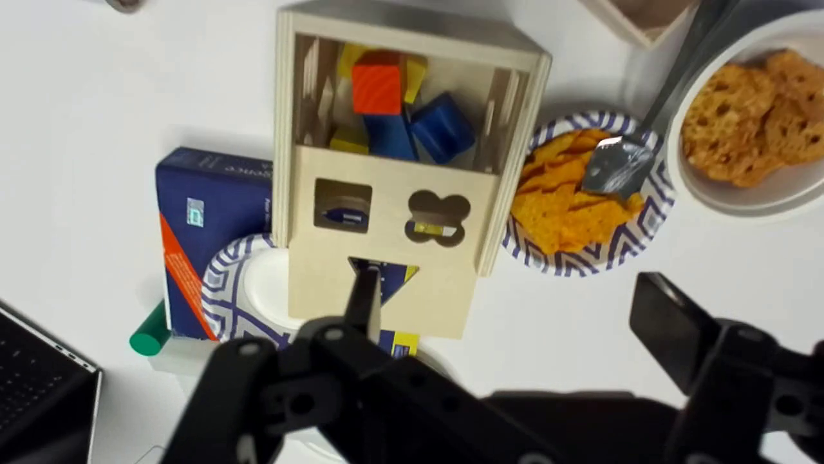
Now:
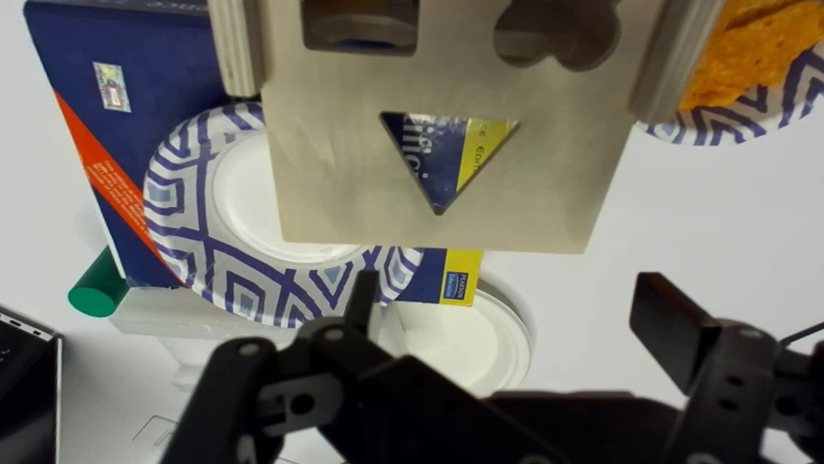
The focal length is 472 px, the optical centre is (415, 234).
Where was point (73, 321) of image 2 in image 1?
[120, 358]
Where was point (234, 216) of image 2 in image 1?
[255, 296]
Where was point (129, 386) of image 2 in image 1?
[143, 416]
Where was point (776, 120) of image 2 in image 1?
[604, 264]
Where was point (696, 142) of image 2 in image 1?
[556, 273]
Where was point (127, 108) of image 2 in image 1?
[201, 224]
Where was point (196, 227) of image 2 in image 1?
[229, 300]
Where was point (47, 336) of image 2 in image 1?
[92, 369]
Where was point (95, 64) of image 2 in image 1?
[188, 199]
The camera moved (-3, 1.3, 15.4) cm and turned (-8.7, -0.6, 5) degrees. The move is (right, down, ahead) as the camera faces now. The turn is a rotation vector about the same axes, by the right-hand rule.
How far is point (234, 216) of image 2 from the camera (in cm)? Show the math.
Same point in image 1: (255, 296)
Lens distortion: small
With the camera's turn undone = (255, 296) rotated by (8.7, 0.6, -5) degrees = (265, 237)
Shift in x = 265 - 234 = 31 px
Pixels from centre = 265 - 415 = -150 px
Depth = (focal length * move right - pixels from centre * move ahead) / shift = (472 * (-3) - (-150) * 15.4) / 31 = (-1416 - (-2310)) / 31 = 894 / 31 = 28.8 cm
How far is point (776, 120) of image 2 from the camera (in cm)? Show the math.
Same point in image 1: (604, 264)
Lens distortion: small
With the camera's turn undone = (604, 264) rotated by (8.7, 0.6, -5) degrees = (609, 175)
Shift in x = 609 - 776 = -167 px
Pixels from centre = 609 - 415 = 194 px
Depth = (focal length * move right - pixels from centre * move ahead) / shift = (472 * (-3) - 194 * 15.4) / (-167) = (-1416 - 2987.6) / (-167) = -4403.6 / (-167) = 26.4 cm
